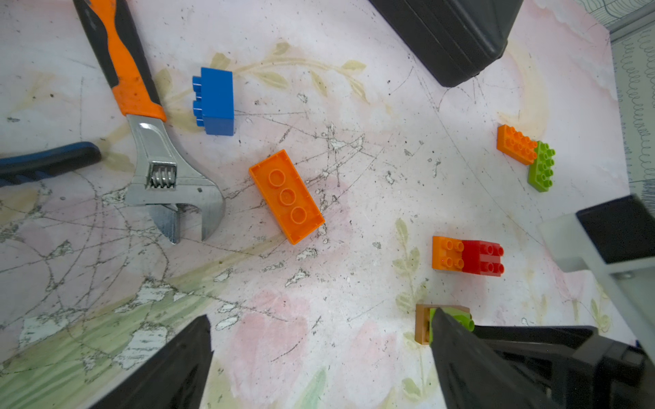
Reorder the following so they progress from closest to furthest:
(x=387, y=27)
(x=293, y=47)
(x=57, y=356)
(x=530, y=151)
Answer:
(x=57, y=356), (x=293, y=47), (x=387, y=27), (x=530, y=151)

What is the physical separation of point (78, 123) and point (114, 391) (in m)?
0.16

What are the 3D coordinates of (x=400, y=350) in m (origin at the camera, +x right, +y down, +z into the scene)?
(0.072, 0.131, 0.213)

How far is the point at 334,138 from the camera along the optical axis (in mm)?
215

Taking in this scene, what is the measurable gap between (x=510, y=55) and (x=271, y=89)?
38.0cm

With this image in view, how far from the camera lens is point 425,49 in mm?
256

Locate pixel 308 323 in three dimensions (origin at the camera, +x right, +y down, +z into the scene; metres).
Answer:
(-0.011, 0.094, 0.184)

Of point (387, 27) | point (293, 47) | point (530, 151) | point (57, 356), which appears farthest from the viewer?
point (530, 151)

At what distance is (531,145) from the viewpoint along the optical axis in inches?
12.36

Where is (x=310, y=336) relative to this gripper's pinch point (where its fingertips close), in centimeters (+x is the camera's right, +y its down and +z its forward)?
(-1.0, 5.3, 8.8)

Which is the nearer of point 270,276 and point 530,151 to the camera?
point 270,276

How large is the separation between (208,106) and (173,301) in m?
0.12

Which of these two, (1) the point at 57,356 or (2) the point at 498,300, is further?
(2) the point at 498,300

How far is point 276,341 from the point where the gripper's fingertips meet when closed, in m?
0.10

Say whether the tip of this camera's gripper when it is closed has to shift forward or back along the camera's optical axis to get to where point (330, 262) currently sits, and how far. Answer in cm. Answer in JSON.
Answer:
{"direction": "forward", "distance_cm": 10.2}

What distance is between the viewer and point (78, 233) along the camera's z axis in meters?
0.14

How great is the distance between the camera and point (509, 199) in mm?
303

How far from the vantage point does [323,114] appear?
0.21 meters

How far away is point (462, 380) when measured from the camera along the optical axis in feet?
0.26

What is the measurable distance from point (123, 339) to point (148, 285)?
31 mm

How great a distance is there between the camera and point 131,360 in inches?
5.55

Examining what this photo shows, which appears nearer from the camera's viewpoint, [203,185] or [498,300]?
[203,185]

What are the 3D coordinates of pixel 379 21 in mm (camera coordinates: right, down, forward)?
(63, -185, 255)

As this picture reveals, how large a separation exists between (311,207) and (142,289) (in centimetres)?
12.3

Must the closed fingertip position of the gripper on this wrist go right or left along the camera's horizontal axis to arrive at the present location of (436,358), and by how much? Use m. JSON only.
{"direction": "right", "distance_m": 0.047}

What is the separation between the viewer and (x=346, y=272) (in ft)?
0.66

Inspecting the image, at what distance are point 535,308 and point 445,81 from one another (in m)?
0.29
